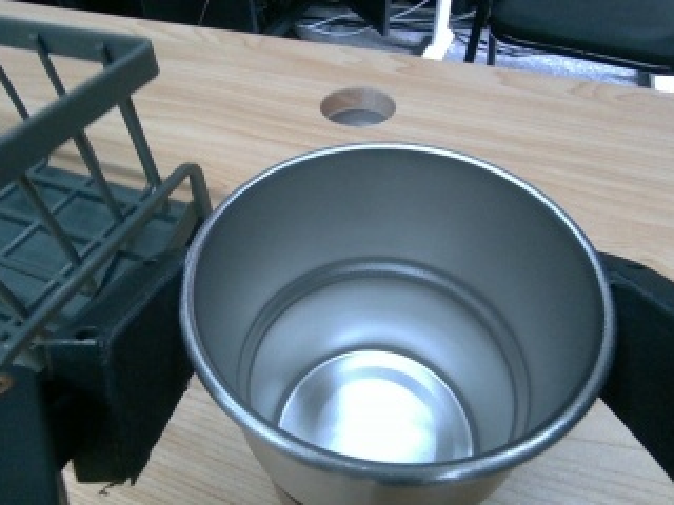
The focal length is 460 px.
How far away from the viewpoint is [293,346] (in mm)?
131

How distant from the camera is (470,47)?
919 mm

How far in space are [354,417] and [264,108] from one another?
230mm

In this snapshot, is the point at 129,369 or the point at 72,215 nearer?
the point at 129,369

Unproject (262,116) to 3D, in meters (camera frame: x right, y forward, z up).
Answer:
(-0.048, 0.296, 0.088)

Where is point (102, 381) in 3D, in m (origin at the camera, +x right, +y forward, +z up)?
(-0.032, 0.062, -0.018)

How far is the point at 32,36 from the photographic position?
14.7 centimetres

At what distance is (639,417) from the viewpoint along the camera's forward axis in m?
0.074

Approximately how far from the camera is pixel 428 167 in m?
0.106

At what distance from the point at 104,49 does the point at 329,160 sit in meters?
0.089

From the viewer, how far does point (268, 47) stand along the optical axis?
1.209 feet

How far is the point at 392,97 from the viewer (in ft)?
1.014

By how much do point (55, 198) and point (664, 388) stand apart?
0.662ft

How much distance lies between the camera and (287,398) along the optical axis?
0.133 meters

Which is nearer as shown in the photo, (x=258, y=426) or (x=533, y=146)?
(x=258, y=426)

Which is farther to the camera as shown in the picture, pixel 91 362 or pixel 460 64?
pixel 460 64

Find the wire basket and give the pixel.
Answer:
(17,179)

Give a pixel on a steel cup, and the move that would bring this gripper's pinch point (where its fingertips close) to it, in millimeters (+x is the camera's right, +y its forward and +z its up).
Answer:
[397,327], offset (9, 25, -16)
